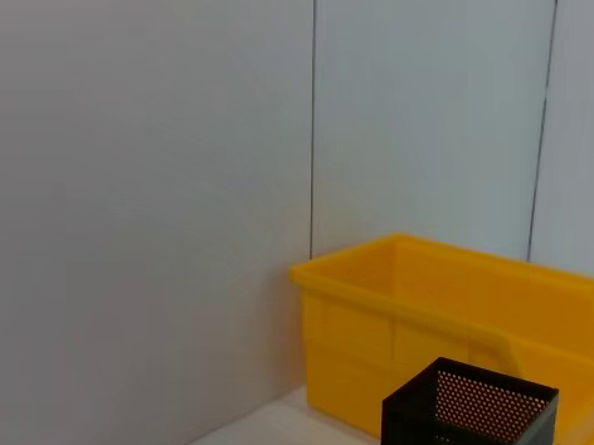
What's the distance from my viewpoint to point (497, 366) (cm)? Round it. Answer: 48 cm
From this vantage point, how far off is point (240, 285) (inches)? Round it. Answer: 23 in
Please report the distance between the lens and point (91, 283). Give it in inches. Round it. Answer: 19 in
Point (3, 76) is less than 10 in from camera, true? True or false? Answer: false
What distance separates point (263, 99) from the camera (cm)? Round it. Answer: 56 cm
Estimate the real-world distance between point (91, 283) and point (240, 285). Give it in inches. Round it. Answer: 5 in
